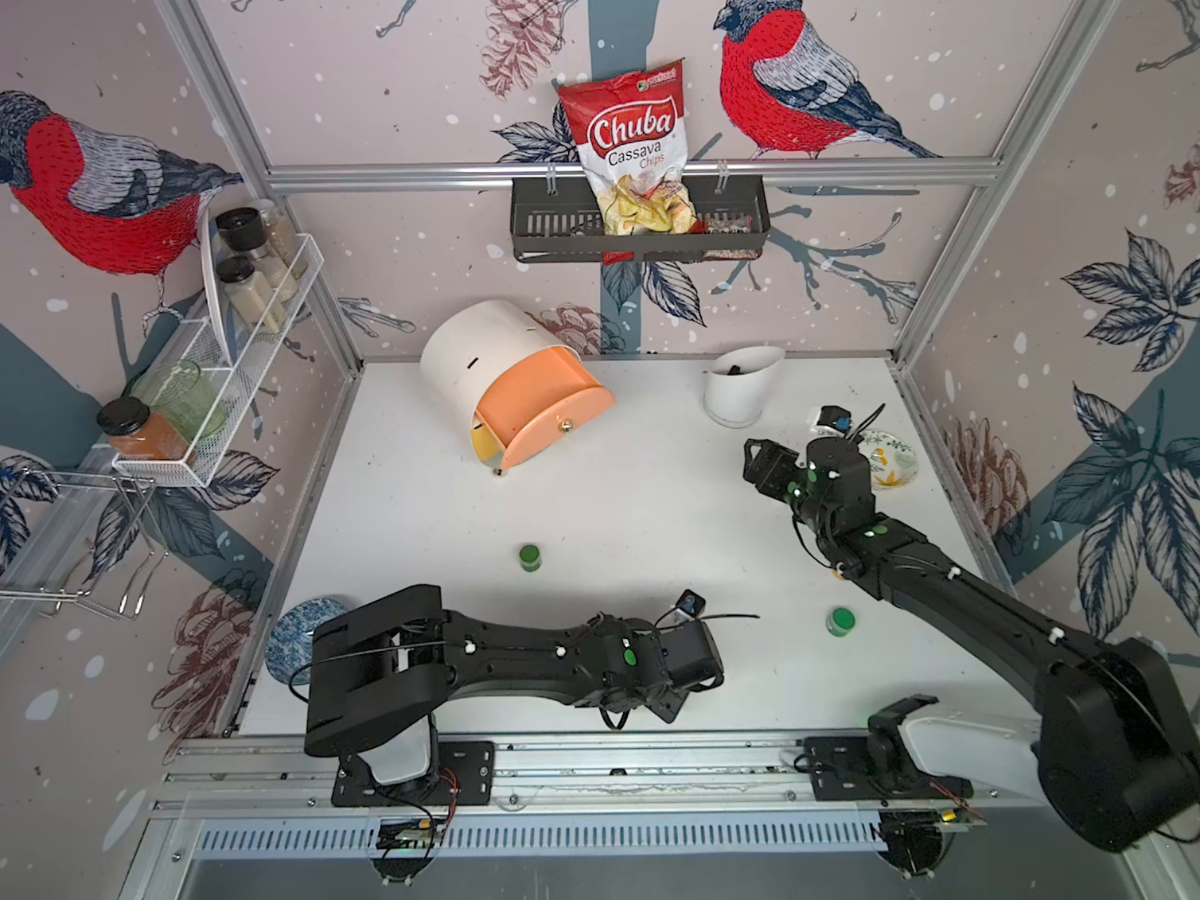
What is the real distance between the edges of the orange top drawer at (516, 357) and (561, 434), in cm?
13.8
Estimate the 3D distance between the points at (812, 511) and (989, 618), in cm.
22.4
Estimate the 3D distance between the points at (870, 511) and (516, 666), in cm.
42.8
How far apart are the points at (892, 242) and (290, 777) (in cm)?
128.7
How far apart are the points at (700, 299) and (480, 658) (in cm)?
89.3
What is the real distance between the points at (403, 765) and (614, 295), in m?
0.863
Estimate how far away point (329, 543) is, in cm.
95.9
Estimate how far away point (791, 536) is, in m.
0.755
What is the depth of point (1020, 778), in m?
0.498
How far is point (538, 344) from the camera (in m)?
0.924
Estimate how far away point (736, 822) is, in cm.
71.4
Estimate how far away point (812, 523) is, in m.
0.698
